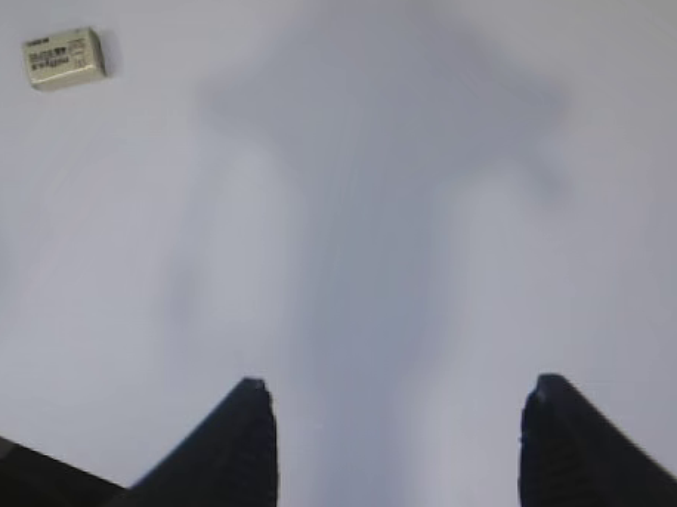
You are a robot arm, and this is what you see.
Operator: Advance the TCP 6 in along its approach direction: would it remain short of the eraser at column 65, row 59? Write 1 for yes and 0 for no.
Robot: 1
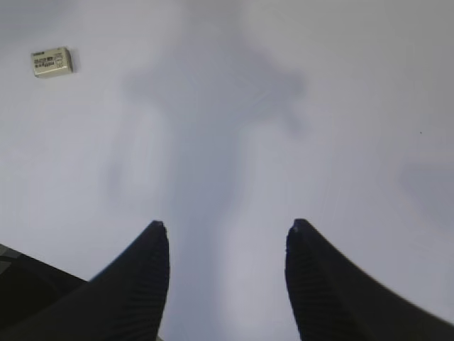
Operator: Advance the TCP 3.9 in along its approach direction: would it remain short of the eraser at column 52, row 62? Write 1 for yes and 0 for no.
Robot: 1
